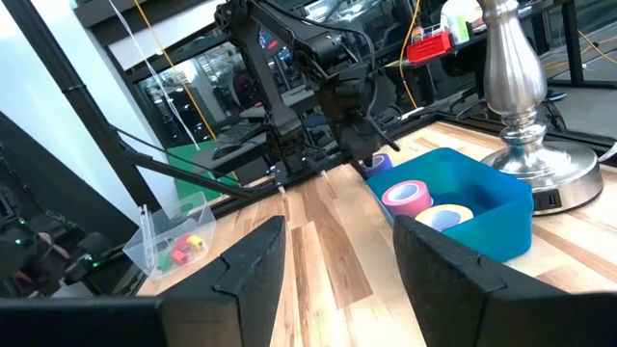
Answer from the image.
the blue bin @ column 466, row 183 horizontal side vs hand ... right
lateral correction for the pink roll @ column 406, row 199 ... right
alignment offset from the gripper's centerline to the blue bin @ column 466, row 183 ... right 189 mm; down 101 mm
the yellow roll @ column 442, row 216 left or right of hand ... right
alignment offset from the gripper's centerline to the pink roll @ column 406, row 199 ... right 92 mm; down 95 mm
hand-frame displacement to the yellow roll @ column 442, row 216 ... right 125 mm; down 103 mm; forward 203 mm
